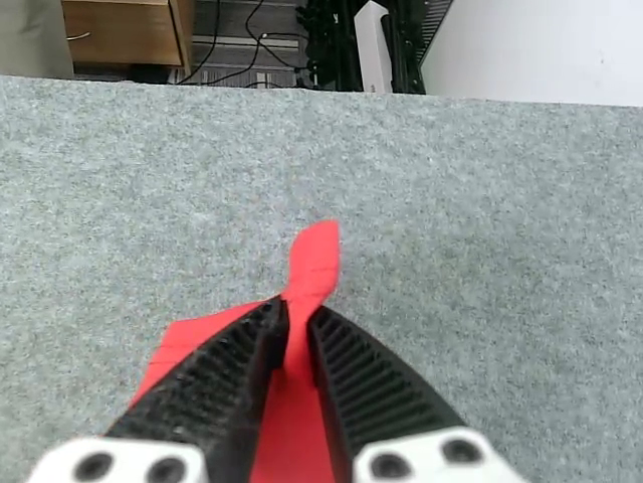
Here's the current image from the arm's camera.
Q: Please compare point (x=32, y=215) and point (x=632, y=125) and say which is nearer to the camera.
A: point (x=32, y=215)
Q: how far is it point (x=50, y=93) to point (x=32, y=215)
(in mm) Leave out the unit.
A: 95
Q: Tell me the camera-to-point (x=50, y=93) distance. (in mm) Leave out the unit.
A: 328
